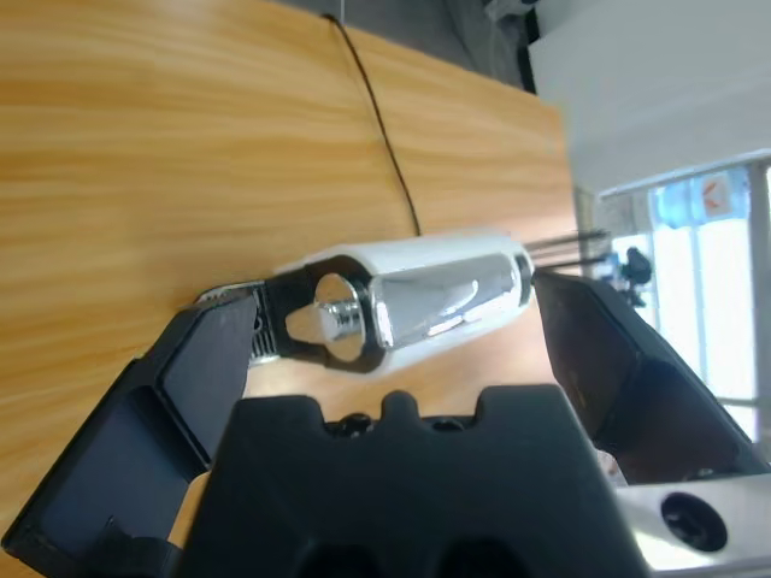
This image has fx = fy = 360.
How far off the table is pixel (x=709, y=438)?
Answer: 14.9 in
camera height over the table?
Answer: 15.3 in
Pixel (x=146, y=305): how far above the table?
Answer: 0.0 in
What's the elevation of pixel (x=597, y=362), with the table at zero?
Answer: 14.0 in
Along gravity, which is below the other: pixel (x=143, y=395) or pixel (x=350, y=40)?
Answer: pixel (x=350, y=40)
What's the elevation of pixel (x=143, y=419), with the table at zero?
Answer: 11.8 in
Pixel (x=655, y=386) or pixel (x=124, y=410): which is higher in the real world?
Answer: pixel (x=655, y=386)
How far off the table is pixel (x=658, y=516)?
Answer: 14.8 in
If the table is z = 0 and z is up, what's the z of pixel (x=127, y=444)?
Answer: 11.9 in
